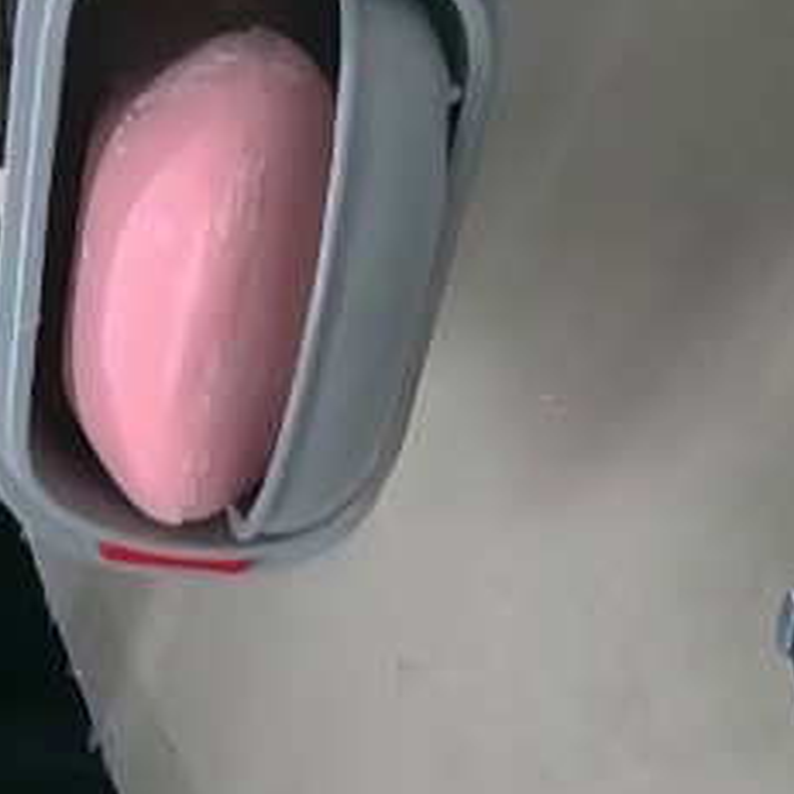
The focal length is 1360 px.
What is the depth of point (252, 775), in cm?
29.4
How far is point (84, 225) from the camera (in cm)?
12.8
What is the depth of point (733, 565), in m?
0.169
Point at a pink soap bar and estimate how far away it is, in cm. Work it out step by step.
Location: (204, 187)
Endpoints: (158, 519), (227, 35)
Size in the image = sqrt((227 - 158)^2 + (519 - 35)^2) = 489 px
True size: about 4.4 cm
Depth = focal length * true size / size in the image = 1360 * 4.4 / 489 = 12.2 cm
